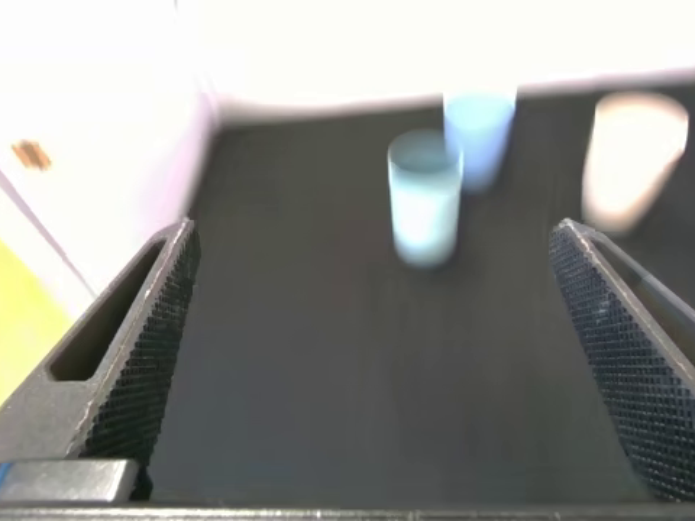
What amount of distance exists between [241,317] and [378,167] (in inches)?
11.07

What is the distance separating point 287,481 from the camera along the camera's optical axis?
359mm

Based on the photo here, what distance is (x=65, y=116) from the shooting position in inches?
16.75

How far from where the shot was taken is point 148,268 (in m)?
0.106

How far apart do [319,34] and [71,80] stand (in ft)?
1.217

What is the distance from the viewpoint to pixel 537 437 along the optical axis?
14.23 inches

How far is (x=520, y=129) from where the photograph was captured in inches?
25.17

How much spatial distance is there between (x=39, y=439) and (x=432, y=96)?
2.444 feet

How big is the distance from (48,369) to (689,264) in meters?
0.537

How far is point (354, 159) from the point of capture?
649 millimetres

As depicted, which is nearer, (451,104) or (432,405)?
(432,405)

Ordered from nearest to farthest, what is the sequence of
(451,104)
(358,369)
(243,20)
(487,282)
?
(358,369)
(487,282)
(451,104)
(243,20)

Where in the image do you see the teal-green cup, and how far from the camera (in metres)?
(424, 198), 0.431 metres

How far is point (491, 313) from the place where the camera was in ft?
1.462

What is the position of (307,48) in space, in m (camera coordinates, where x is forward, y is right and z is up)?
(0.698, -0.060, 0.319)

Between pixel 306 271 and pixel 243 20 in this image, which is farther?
pixel 243 20

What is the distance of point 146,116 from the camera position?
22.07 inches

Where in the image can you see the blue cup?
(478,133)

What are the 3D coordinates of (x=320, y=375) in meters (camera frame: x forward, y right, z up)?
(0.420, -0.024, -0.103)
